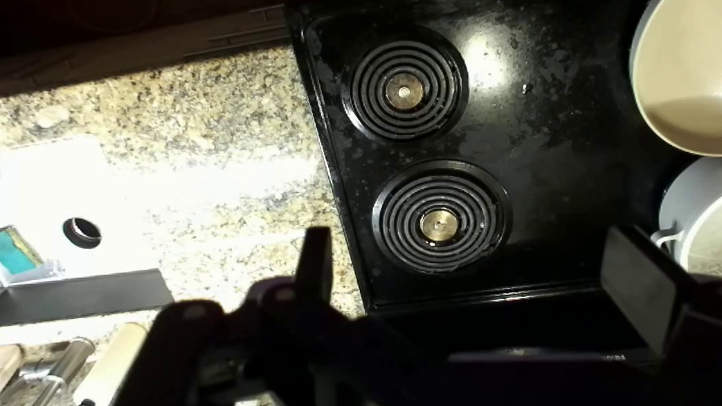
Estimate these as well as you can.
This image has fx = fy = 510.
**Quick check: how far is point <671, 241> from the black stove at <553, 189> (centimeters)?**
Looks like 18.1 centimeters.

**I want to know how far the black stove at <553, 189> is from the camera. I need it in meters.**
0.799 meters.

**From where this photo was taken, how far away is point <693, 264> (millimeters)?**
Estimated at 730 millimeters.

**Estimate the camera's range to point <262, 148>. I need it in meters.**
0.872 meters.

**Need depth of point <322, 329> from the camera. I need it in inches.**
Estimated at 3.9 inches.

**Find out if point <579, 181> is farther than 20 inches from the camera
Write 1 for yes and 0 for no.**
1

